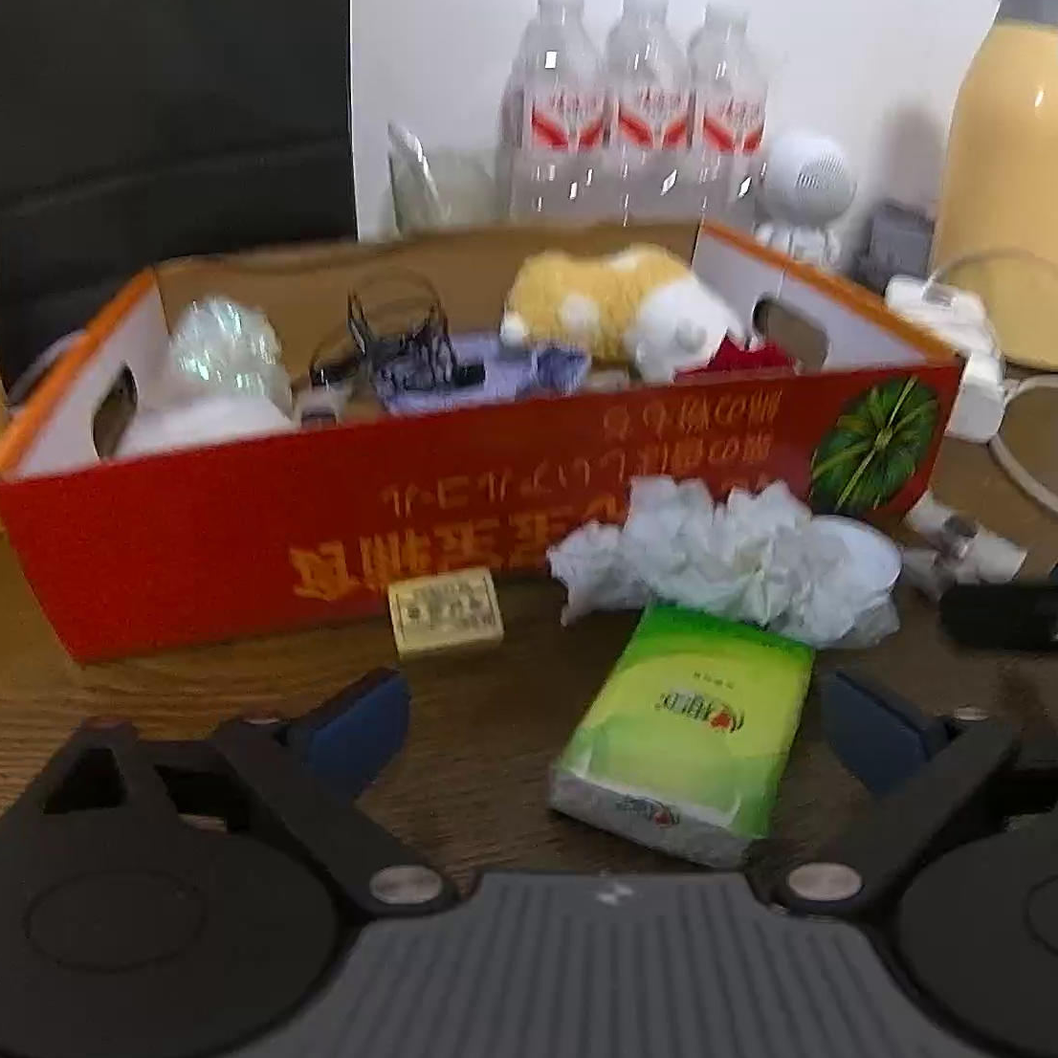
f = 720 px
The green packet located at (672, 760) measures 0.047 m across.
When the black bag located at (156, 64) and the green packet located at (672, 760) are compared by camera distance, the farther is the black bag.
